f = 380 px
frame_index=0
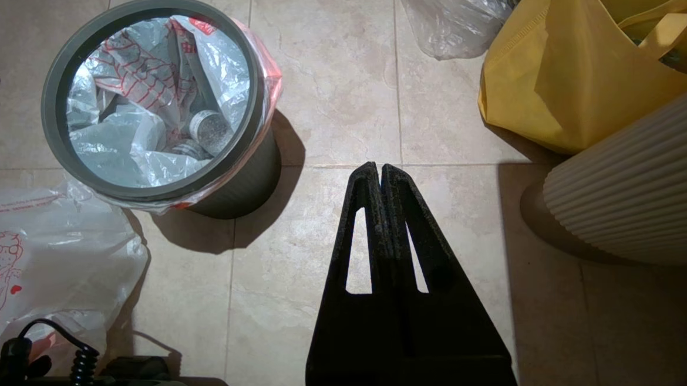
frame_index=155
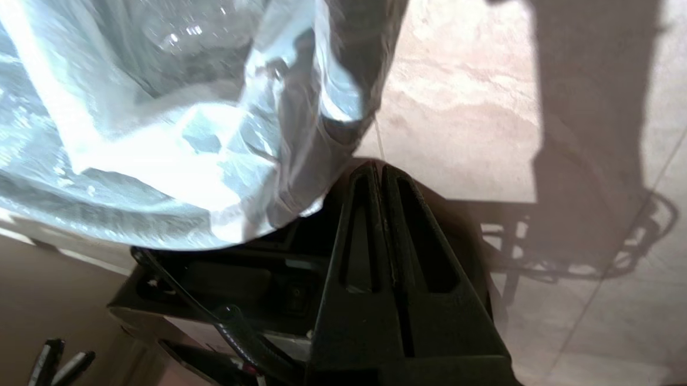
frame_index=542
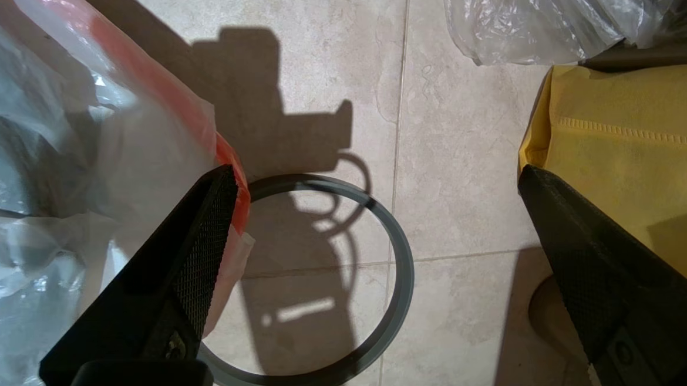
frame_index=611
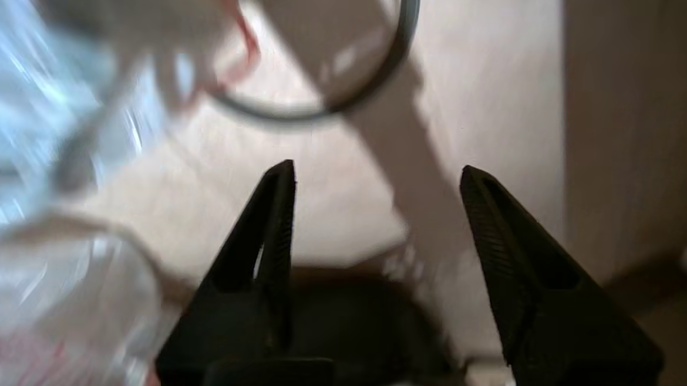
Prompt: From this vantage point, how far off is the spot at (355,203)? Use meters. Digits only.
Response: 0.584

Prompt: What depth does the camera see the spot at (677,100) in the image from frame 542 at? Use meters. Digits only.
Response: 0.289

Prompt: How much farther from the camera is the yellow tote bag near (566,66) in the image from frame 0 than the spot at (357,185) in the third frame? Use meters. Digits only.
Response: 0.133

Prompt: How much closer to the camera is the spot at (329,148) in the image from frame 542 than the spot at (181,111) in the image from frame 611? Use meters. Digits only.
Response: 0.060

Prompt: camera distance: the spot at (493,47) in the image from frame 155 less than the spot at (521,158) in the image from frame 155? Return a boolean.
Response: True

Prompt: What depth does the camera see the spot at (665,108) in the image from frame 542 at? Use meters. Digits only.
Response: 0.296

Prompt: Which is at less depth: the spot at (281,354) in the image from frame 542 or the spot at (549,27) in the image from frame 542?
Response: spot at (549,27) in the image from frame 542

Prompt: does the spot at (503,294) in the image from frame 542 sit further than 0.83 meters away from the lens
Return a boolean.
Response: False

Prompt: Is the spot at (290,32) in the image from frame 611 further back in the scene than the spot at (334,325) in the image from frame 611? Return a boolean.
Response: False

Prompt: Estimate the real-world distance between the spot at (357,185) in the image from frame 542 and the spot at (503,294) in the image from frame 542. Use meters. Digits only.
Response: 0.261

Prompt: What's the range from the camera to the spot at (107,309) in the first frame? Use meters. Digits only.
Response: 0.598

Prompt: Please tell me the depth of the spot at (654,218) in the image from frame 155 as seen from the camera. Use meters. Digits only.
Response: 0.438

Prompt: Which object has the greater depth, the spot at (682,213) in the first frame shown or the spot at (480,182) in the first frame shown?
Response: spot at (480,182) in the first frame shown

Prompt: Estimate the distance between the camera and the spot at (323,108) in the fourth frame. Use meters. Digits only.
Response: 0.467

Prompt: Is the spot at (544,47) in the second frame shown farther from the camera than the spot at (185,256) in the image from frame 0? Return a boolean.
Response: False

